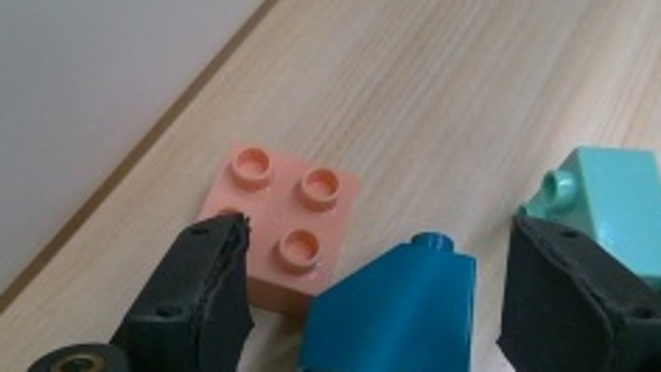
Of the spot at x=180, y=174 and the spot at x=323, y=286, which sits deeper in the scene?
The spot at x=180, y=174.

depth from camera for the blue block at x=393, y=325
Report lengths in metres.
0.113 m.

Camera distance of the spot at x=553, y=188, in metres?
0.143 m.

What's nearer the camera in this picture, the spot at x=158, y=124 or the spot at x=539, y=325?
The spot at x=539, y=325.

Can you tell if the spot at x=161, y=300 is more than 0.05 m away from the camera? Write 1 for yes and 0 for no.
1

